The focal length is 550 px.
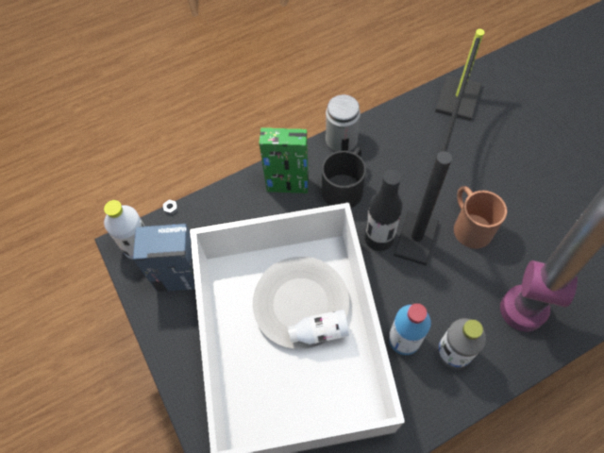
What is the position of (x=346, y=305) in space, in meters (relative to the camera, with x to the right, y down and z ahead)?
(0.085, 0.150, 1.042)

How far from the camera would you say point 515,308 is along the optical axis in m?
1.016

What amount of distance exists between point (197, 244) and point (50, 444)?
927 mm

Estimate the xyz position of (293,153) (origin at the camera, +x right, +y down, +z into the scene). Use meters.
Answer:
(-0.016, -0.141, 1.058)

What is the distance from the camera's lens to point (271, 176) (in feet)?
3.732

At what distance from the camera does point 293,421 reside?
0.965 metres

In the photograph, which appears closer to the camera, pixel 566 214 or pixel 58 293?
pixel 566 214

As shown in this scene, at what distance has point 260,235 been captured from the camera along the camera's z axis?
106.8 cm

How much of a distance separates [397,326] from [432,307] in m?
0.156

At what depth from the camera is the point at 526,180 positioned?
118.6 centimetres

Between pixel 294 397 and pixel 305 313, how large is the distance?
0.157 m

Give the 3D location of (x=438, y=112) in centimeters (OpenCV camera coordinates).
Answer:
(31.8, -26.5, 127.7)

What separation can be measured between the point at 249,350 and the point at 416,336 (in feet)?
1.028

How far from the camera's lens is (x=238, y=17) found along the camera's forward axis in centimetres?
231.0

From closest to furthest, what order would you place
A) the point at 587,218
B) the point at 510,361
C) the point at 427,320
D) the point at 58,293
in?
1. the point at 587,218
2. the point at 427,320
3. the point at 510,361
4. the point at 58,293

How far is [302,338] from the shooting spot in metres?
0.984

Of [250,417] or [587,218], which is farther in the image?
[250,417]

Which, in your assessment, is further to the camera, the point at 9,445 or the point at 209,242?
the point at 9,445

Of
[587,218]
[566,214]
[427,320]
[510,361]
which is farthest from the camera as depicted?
[566,214]

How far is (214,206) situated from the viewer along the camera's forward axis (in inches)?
46.42

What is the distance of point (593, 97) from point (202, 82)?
1400 millimetres

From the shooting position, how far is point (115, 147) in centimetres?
201.0

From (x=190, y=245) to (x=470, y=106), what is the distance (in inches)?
28.45
